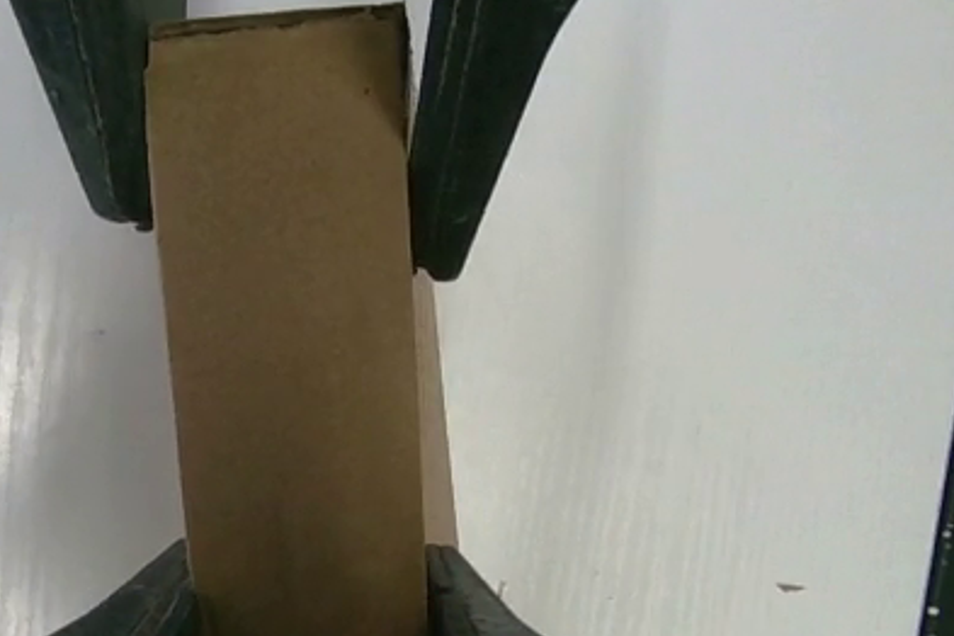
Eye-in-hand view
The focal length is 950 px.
The paper box near x=297, y=348 is at a depth of 11 cm.
